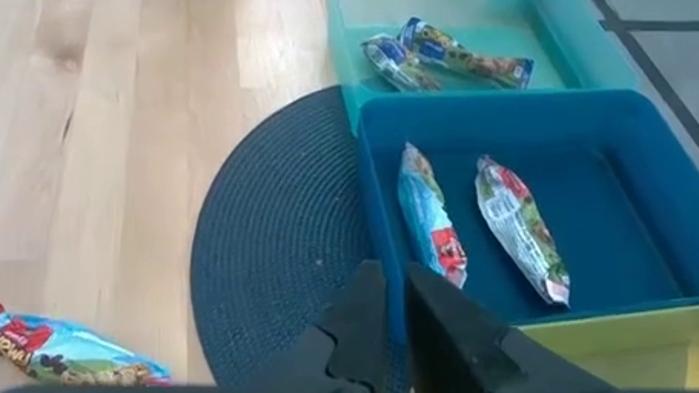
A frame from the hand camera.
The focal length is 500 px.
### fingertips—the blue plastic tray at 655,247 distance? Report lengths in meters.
The blue plastic tray at 655,247 is 0.406 meters away.

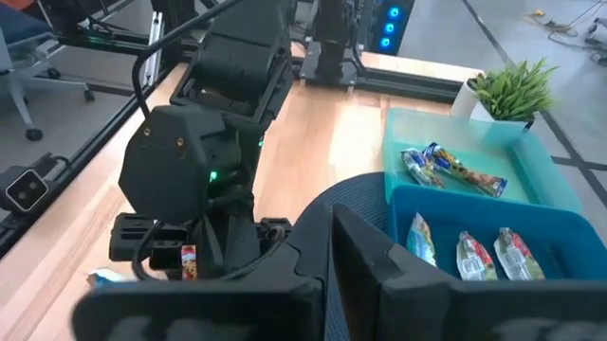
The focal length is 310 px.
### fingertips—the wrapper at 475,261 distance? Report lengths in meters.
The wrapper at 475,261 is 0.369 meters away.

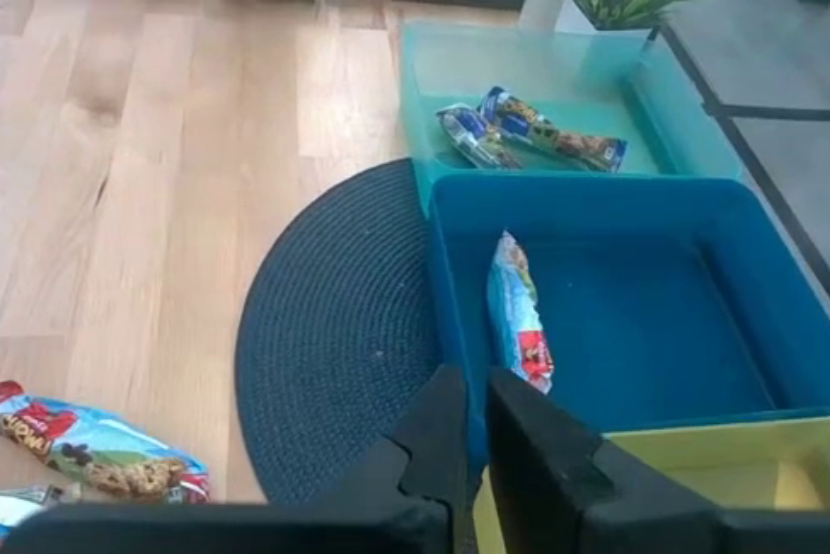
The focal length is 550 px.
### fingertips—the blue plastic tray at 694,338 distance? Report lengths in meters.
The blue plastic tray at 694,338 is 0.384 meters away.

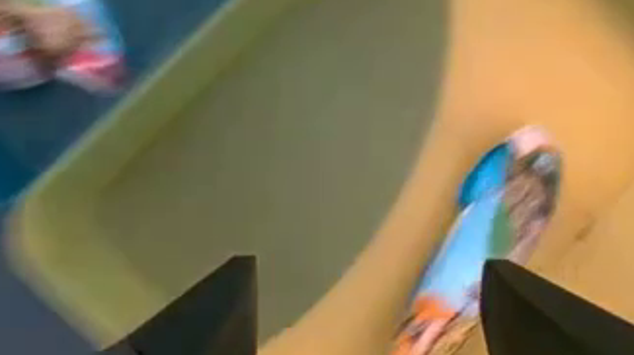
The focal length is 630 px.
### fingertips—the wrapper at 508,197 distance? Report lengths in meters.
The wrapper at 508,197 is 0.184 meters away.

